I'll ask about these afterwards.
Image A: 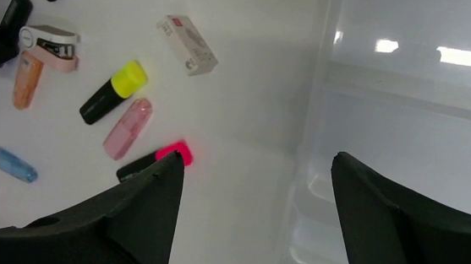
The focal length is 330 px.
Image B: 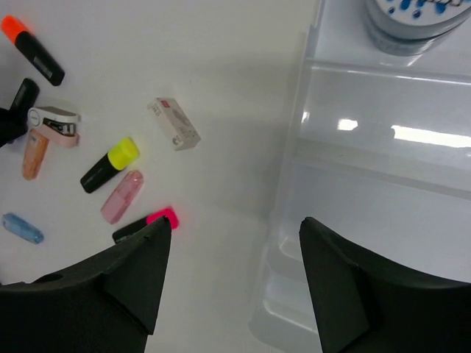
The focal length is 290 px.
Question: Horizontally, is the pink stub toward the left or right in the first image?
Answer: left

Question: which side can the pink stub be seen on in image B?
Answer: left

